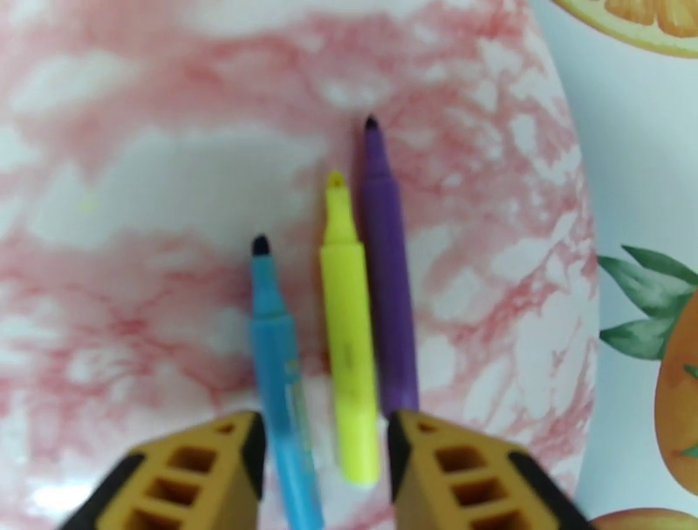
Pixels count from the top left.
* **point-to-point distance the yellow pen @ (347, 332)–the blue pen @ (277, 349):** 2.5 centimeters
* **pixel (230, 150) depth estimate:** 11.9 centimeters
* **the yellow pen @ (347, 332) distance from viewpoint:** 11.9 centimeters
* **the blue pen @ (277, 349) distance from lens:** 10.8 centimeters
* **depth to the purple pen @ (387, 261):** 12.7 centimeters
